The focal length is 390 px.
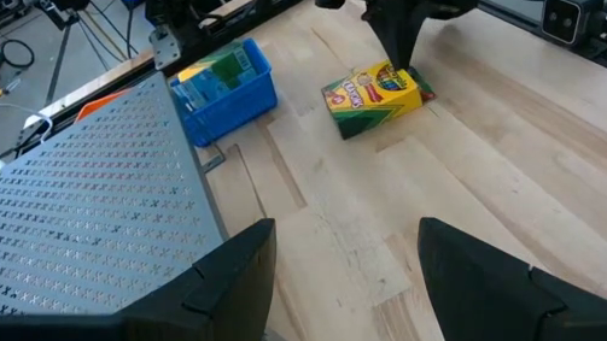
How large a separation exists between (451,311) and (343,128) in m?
0.356

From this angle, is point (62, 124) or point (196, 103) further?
point (62, 124)

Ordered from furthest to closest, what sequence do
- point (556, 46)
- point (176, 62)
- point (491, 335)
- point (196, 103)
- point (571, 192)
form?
point (176, 62) → point (196, 103) → point (556, 46) → point (571, 192) → point (491, 335)

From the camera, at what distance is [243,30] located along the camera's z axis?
2.325 ft

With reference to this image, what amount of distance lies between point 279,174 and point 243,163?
61 millimetres

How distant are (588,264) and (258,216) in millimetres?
289

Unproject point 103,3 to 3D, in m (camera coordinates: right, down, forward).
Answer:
(-0.624, -0.523, 1.215)

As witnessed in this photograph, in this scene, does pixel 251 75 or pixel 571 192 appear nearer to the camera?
pixel 571 192

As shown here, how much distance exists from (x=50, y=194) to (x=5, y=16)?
639.5 centimetres

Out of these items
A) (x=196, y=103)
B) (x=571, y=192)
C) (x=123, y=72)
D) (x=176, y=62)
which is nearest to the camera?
(x=571, y=192)

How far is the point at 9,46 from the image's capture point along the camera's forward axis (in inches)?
177.75

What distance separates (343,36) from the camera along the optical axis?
575 millimetres

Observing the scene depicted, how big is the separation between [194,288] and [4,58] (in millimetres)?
5313

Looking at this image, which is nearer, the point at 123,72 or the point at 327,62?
the point at 327,62

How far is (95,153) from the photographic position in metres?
0.352

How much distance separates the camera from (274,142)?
48.3 cm

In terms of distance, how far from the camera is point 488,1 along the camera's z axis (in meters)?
0.496

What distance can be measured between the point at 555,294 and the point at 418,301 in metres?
0.254

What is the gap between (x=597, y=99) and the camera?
13.64 inches

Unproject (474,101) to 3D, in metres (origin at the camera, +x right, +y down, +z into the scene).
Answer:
(0.179, -0.072, 0.401)

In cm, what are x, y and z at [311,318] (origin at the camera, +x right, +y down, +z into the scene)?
(0.7, 12.2, 32.4)

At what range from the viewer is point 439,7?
0.452m

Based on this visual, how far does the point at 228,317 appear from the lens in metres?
0.066
